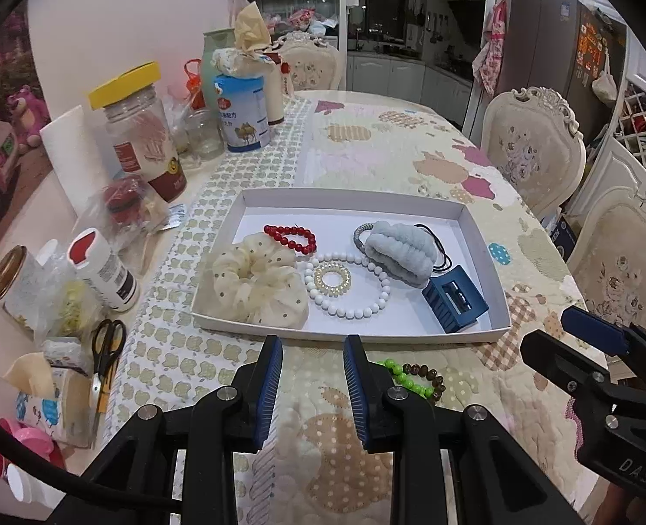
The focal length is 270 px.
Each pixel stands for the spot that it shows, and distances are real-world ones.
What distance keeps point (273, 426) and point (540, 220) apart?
921 millimetres

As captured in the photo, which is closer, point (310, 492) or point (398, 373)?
point (310, 492)

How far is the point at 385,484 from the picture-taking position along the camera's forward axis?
167 millimetres

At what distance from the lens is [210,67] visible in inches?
18.06

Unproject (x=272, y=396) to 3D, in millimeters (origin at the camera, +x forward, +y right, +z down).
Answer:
(90, -19, 50)

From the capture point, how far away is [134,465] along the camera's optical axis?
0.130 ft

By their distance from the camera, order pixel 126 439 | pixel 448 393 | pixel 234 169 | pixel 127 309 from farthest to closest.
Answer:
pixel 234 169
pixel 127 309
pixel 448 393
pixel 126 439

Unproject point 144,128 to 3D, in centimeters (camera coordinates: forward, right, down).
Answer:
(30.9, -27.4, -21.4)

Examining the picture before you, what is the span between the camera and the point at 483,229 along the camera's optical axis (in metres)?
0.37

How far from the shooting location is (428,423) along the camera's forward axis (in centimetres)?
6.1

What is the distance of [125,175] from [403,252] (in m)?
0.44

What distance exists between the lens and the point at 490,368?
9.17 inches

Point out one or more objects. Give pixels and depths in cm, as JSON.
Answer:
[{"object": "quilted tabletop", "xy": [401, 126], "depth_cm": 62.1}]

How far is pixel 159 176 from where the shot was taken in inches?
14.80

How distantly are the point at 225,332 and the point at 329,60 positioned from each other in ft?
5.02

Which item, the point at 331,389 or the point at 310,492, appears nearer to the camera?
the point at 310,492

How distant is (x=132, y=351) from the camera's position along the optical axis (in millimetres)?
234

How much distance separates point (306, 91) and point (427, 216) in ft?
2.47
